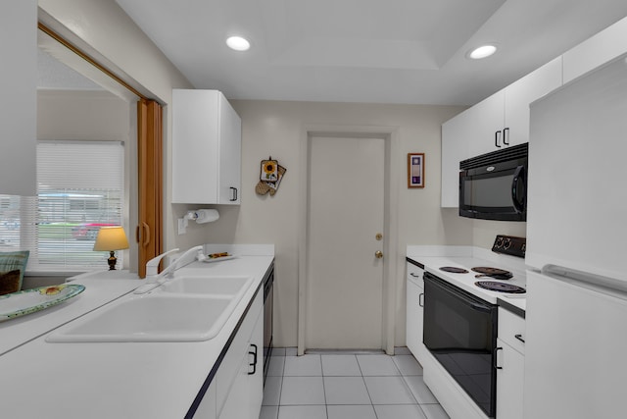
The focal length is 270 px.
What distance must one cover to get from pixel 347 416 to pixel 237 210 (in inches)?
69.7

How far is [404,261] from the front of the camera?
2525 millimetres

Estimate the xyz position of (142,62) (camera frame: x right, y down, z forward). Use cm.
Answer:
(-95, -82, 151)

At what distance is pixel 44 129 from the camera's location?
3.31 ft

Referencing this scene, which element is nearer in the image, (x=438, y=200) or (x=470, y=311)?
(x=470, y=311)

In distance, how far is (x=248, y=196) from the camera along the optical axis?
2.49 meters

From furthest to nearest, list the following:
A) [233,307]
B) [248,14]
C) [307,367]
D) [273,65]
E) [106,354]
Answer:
[307,367], [273,65], [248,14], [233,307], [106,354]

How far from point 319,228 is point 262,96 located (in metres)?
1.30

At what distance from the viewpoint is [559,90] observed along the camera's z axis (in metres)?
0.83

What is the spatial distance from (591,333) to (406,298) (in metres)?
1.91

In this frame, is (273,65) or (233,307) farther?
(273,65)

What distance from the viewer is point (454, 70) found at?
188 cm

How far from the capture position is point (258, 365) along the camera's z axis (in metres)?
1.64

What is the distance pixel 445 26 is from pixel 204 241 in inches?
93.4

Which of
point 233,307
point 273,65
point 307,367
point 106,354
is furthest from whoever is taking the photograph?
point 307,367

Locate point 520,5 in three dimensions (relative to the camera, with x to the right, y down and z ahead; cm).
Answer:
(96, -94, 126)

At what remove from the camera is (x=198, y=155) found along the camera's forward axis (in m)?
1.86

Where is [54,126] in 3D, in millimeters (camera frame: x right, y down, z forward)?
(-984, -316, 1034)

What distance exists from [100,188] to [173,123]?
784mm

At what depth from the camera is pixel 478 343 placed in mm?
1479

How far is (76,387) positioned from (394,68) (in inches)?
85.2

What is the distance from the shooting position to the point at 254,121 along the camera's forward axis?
248 centimetres

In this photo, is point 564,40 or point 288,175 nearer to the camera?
point 564,40
